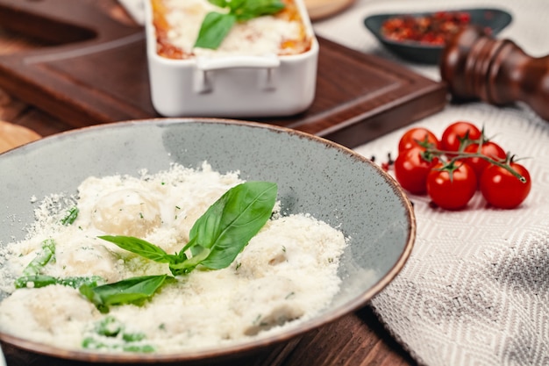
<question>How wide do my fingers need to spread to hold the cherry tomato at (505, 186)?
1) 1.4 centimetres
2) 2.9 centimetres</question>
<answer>2</answer>
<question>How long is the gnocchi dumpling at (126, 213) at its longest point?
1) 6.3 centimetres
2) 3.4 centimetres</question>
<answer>2</answer>
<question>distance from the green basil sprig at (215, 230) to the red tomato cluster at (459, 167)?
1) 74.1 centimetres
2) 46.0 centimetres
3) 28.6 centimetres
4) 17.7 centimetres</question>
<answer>4</answer>
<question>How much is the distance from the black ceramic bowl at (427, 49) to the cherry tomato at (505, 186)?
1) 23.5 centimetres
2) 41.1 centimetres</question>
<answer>1</answer>
